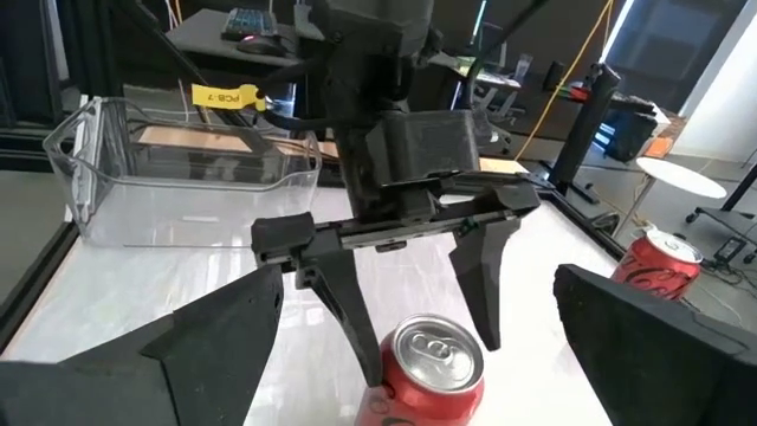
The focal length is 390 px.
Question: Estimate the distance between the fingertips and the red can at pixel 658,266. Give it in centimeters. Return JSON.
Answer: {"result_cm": 38.8}

